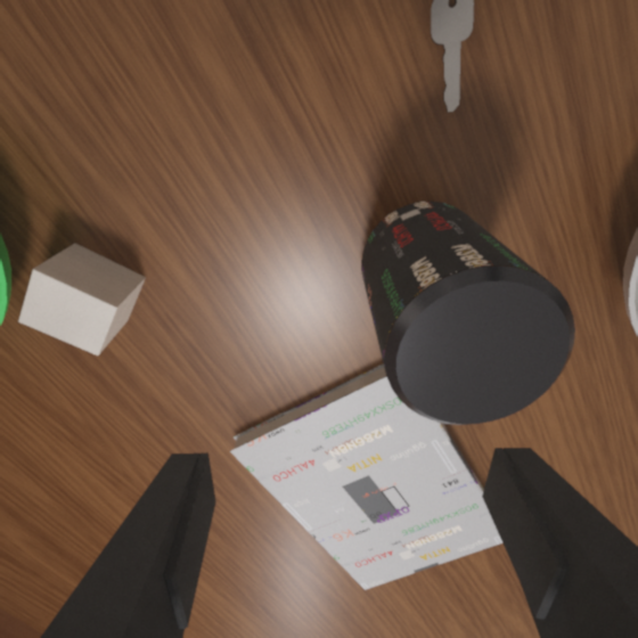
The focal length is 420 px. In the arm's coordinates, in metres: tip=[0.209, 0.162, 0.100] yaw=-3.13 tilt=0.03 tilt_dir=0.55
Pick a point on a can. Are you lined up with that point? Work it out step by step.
Can: at (461, 317)
Going straight down, the gripper lands at: (331, 243)
Error right in the image ≈ 0.045 m
Error up in the image ≈ 0.008 m (measured in the arm's xy plane; from this camera angle, the point appears below the landing spot)
Image right, in the arm's axes = (cos(yaw), sin(yaw)) = (cos(-3.13), sin(-3.13)) = (-1.000, -0.012)
Image up, in the arm's axes = (-sin(yaw), cos(yaw)) = (0.012, -1.000)
Move = error right × image right + error up × image up = 0.045 × (-1.000, -0.012) + 0.008 × (0.012, -1.000) = (-0.045, -0.009) m
Goal = tip + move = (0.209, 0.162) + (-0.045, -0.009) = (0.164, 0.153) m
Distance to move = √((-0.045)² + (-0.009)²) = 0.046 m
Lined up (within 0.02 m)? 0.046 ≥ 0.02, so no
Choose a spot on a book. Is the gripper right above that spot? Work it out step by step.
Book: at (370, 481)
Going straight down, the gripper lands at: (331, 243)
Error right in the image ≈ 0.035 m
Error up in the image ≈ -0.188 m
Image right, in the arm's axes = (cos(yaw), sin(yaw)) = (cos(-3.13), sin(-3.13)) = (-1.000, -0.012)
Image up, in the arm's axes = (-sin(yaw), cos(yaw)) = (0.012, -1.000)
Move = error right × image right + error up × image up = 0.035 × (-1.000, -0.012) + (-0.188) × (0.012, -1.000) = (-0.037, 0.188) m
Goal = tip + move = (0.209, 0.162) + (-0.037, 0.188) = (0.172, 0.350) m
Distance to move = √((-0.037)² + 0.188²) = 0.192 m
Lined up (within 0.02 m)? 0.192 ≥ 0.02, so no
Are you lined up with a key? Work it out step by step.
Key: at (450, 35)
Going straight down, the gripper lands at: (331, 243)
Error right in the image ≈ 0.055 m
Error up in the image ≈ 0.105 m
Image right, in the arm's axes = (cos(yaw), sin(yaw)) = (cos(-3.13), sin(-3.13)) = (-1.000, -0.012)
Image up, in the arm's axes = (-sin(yaw), cos(yaw)) = (0.012, -1.000)
Move = error right × image right + error up × image up = 0.055 × (-1.000, -0.012) + 0.105 × (0.012, -1.000) = (-0.054, -0.106) m
Goal = tip + move = (0.209, 0.162) + (-0.054, -0.106) = (0.155, 0.056) m
Distance to move = √((-0.054)² + (-0.106)²) = 0.119 m
Lined up (within 0.02 m)? 0.119 ≥ 0.02, so no
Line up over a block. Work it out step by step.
Block: at (81, 297)
Going straight down, the gripper lands at: (331, 243)
Error right in the image ≈ -0.134 m
Error up in the image ≈ -0.016 m
Image right, in the arm's axes = (cos(yaw), sin(yaw)) = (cos(-3.13), sin(-3.13)) = (-1.000, -0.012)
Image up, in the arm's axes = (-sin(yaw), cos(yaw)) = (0.012, -1.000)
Move = error right × image right + error up × image up = -0.134 × (-1.000, -0.012) + (-0.016) × (0.012, -1.000) = (0.134, 0.018) m
Goal = tip + move = (0.209, 0.162) + (0.134, 0.018) = (0.343, 0.180) m
Distance to move = √(0.134² + 0.018²) = 0.135 m
Lined up before moving (within 0.02 m)? 0.135 ≥ 0.02, so no
